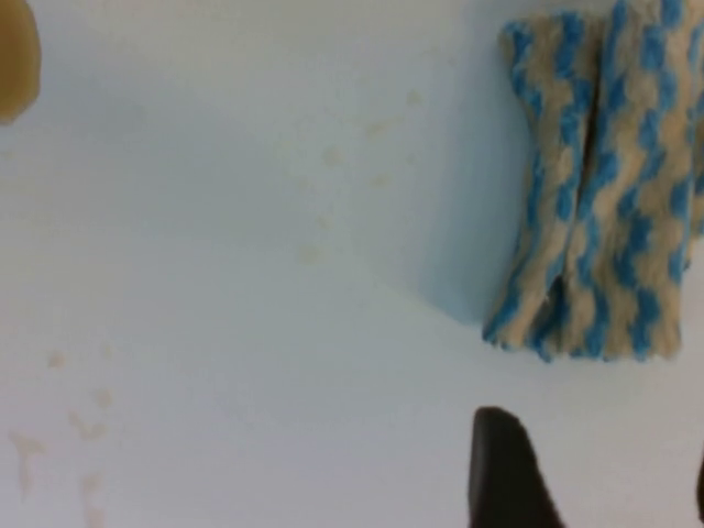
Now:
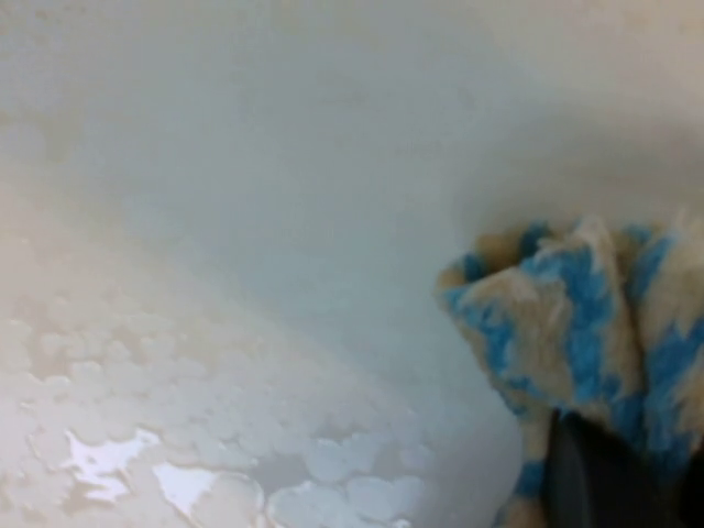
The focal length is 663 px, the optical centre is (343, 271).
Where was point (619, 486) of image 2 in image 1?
on the gripper
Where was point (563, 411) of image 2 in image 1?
on the gripper
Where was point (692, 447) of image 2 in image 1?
on the gripper
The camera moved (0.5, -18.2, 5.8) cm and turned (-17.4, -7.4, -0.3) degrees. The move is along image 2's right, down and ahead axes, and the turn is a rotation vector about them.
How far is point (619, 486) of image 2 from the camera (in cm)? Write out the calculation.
In image 1: it moves with the camera, so can't triangulate
Depth ≈ 8.6 cm
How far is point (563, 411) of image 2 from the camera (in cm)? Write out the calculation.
In image 1: it moves with the camera, so can't triangulate
Depth ≈ 11.3 cm
